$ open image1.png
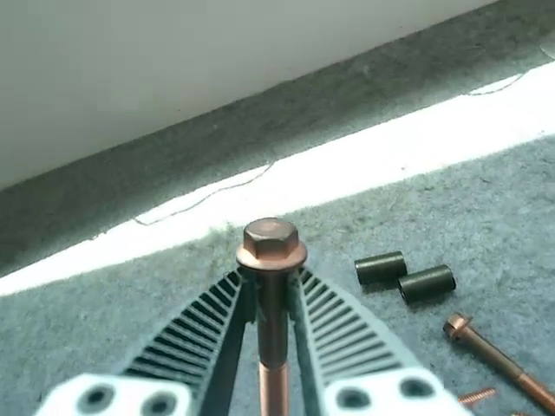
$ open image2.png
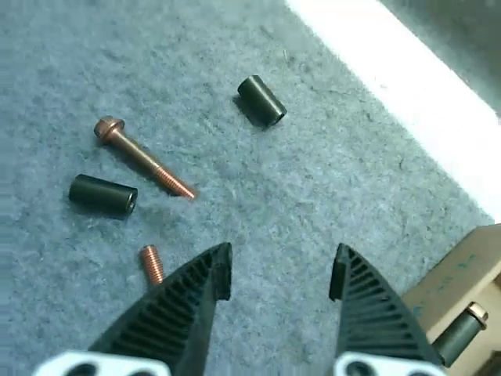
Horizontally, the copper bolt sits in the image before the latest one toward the right.
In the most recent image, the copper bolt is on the left.
